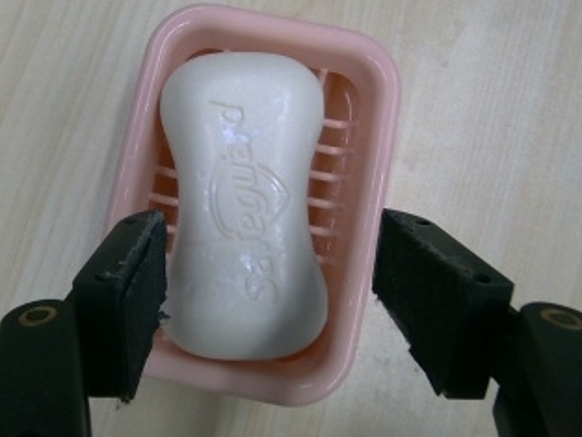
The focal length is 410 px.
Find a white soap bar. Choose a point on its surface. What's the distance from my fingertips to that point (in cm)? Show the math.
Where the fingertips would meet: at (270, 240), depth ≈ 11.4 cm
White soap bar: at (244, 203), depth ≈ 11.2 cm
Forward = object depth - fingertip depth = 11.2 - 11.4 = -0.2 cm
Right of the fingertips ≈ -0.7 cm
Down from the fingertips ≈ -1.0 cm
Distance = √(forward² + right² + down²) = √((-0.2)² + (-0.7)² + (-1.0)²) = 1.2 cm
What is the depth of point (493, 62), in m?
0.162
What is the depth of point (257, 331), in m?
0.111
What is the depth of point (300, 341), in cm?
11.6
